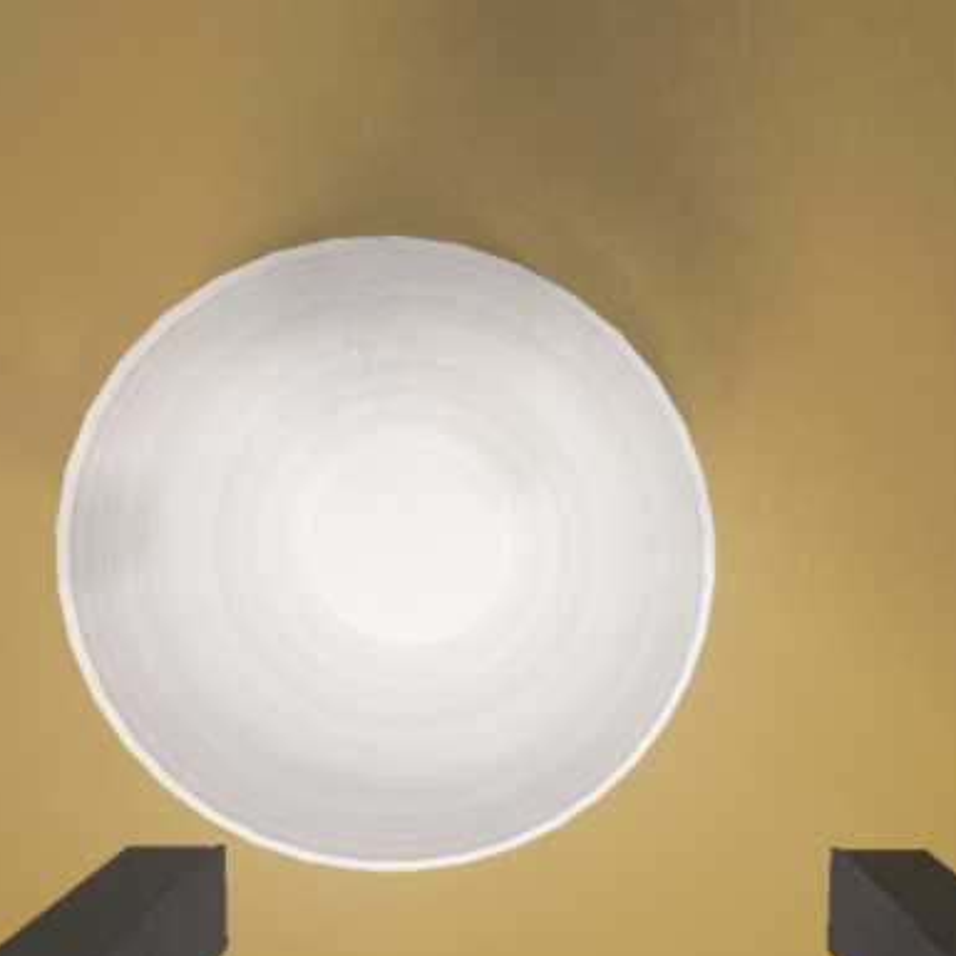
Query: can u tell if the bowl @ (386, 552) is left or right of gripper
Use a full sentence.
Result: To center on the bowl @ (386, 552), the arm must translate left.
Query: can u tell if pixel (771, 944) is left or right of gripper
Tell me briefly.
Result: To center on pixel (771, 944), the arm must translate right.
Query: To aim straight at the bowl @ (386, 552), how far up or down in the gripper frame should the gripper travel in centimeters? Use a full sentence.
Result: In gripper coordinates, the vertical delta from the gripper's pointing axis to the bowl @ (386, 552) is 5.1 cm up.
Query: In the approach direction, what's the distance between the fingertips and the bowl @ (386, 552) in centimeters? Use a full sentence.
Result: Along the tool axis, the bowl @ (386, 552) sits beyond the tool tip by 16.5 cm.
